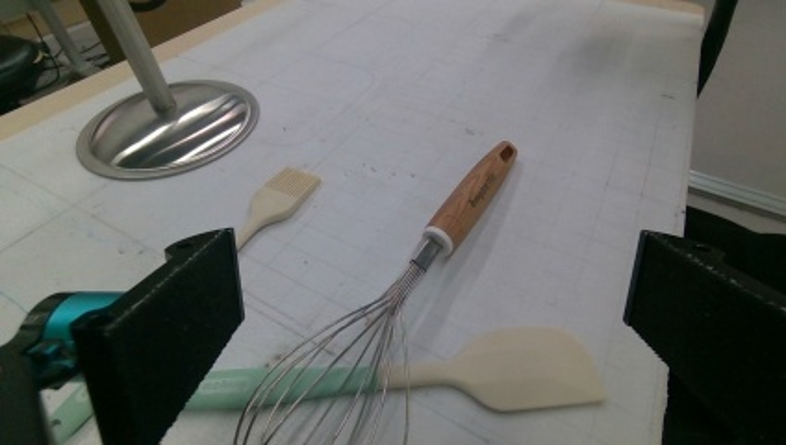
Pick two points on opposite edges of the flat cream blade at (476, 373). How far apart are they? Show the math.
Physical size ≈ 10.2 cm
Edges: (391, 382), (594, 362)
Apparent size = √((594 - 391)² + (382 - 362)²) = 204 px
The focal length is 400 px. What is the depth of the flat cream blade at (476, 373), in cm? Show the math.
Depth = focal length × physical size / apparent size = 400 × 10.2 / 204 = 20.0 cm
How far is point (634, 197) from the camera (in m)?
0.281
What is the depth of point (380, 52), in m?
0.441
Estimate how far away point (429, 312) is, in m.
0.221
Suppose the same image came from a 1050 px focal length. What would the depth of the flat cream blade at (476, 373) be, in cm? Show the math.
Depth = focal length × physical size / apparent size = 1050 × 10.2 / 204 = 52.5 cm
